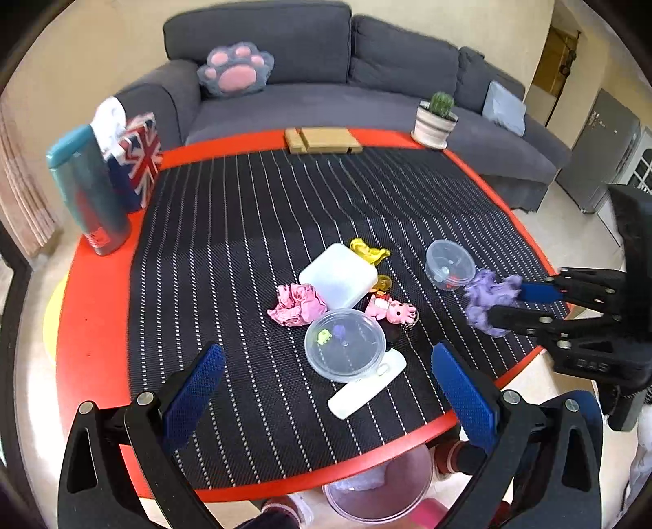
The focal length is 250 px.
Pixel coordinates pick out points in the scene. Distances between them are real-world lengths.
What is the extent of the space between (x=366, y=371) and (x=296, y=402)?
2.35 inches

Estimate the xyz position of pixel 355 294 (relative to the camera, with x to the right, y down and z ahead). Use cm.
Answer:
(2.3, 1.6, 21.7)

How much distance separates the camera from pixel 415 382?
19.4cm

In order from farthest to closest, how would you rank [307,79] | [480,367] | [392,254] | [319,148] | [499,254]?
[307,79], [319,148], [499,254], [392,254], [480,367]

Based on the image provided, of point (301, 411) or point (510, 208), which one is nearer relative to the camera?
point (301, 411)

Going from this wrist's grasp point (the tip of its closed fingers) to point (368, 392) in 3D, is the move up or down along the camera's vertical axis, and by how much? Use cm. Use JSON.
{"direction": "down", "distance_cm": 5.7}

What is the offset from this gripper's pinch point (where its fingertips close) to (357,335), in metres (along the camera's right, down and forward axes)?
(0.023, 0.012, 0.061)

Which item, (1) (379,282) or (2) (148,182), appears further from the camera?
(2) (148,182)

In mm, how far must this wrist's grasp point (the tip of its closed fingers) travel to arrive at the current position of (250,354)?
94

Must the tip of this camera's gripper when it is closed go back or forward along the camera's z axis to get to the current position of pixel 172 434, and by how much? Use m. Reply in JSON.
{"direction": "back", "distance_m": 0.073}

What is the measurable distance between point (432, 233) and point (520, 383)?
2.704 feet

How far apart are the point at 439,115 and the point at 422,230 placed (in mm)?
321

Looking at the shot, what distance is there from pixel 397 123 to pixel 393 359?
2.383 ft

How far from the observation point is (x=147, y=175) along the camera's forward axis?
0.925 ft

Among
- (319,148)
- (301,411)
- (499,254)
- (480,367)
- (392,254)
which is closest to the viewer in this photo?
(301,411)

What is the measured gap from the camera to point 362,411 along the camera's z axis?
0.577ft

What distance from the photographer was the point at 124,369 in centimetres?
16.1

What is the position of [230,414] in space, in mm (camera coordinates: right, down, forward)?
(-75, 107, 162)

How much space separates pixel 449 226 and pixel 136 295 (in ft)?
1.302

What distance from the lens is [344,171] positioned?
0.362 meters

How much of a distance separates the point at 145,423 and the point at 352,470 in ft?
0.523

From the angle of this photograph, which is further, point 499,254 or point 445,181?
point 445,181

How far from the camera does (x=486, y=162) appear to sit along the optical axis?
83.7cm

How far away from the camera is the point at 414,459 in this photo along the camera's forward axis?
40.0 centimetres

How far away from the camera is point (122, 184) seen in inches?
8.70

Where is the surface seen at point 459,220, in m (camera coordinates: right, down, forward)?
(0.195, -0.082, 0.332)

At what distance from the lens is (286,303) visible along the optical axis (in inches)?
7.77
